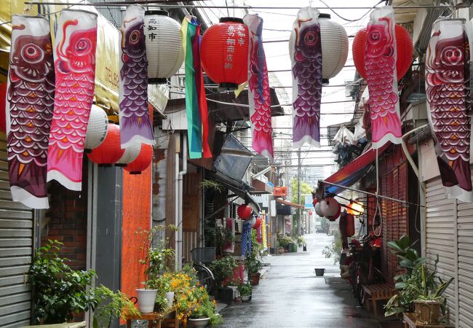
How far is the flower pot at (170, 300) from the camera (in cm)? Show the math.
Opposite edges: (169, 291), (169, 307)
Physical size ~ 30.8 cm
Size in pixels = 307 - 291 = 16 px
Focal length ~ 640 px
Depth = focal length * physical size / size in pixels = 640 * 30.8 / 16 = 1232.0 cm
